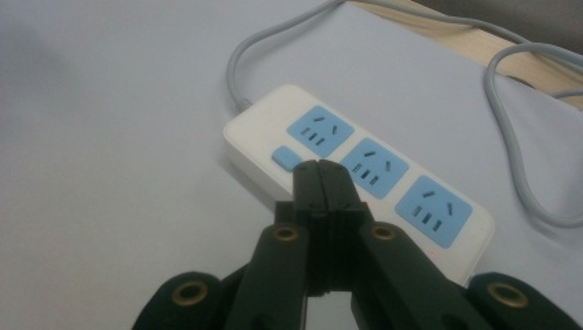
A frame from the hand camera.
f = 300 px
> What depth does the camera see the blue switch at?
0.185 m
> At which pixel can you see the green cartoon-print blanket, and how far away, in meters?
no green cartoon-print blanket in this image
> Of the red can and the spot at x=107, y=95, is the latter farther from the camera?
not in view
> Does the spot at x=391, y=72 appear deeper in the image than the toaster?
toaster not visible
